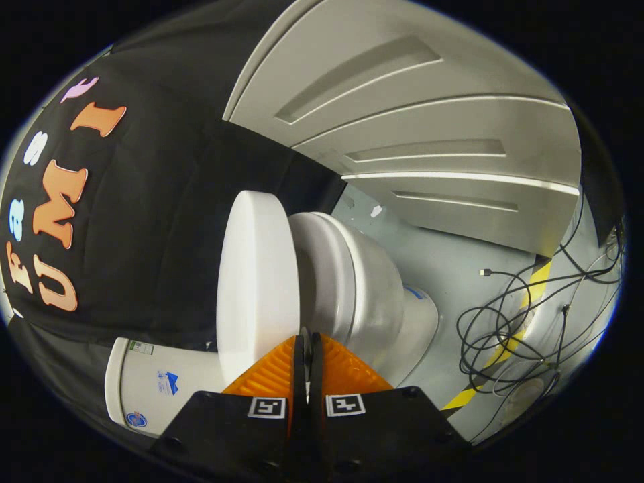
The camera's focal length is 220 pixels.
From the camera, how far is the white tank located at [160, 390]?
The depth is 25.5 centimeters.

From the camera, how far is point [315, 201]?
The depth is 108.5 centimeters.

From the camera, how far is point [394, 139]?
The depth is 19.1 centimeters.

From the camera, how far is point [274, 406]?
The depth is 5.7 centimeters.

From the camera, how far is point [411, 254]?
The depth is 52.1 centimeters.

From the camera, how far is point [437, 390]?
The depth is 30.7 centimeters.

